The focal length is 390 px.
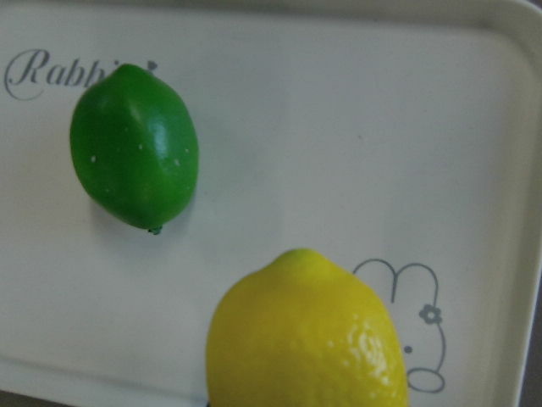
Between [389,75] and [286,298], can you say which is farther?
[389,75]

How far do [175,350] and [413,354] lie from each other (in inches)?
4.86

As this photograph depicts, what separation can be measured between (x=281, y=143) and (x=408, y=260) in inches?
3.34

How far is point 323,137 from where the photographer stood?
193mm

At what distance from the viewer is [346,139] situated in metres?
0.19

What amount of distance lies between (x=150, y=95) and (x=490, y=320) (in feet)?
0.61

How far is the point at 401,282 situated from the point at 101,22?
0.20 m

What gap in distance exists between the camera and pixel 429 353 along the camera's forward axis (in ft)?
0.63

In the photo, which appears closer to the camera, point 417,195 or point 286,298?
point 286,298

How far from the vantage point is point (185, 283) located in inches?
8.19

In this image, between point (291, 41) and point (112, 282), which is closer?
point (291, 41)

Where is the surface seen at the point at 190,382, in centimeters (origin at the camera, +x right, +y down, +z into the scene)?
(-4.4, 9.7, 21.1)

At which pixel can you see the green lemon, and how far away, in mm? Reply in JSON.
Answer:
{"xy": [134, 146], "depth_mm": 157}

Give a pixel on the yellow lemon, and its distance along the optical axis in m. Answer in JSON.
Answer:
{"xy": [305, 335], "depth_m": 0.126}

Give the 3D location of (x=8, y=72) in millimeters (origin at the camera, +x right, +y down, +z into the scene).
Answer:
(-144, -71, 213)

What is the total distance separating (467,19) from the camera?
0.582 ft

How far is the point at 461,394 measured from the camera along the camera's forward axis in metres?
0.19

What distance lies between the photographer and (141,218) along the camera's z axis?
170mm

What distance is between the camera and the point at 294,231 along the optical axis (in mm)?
198
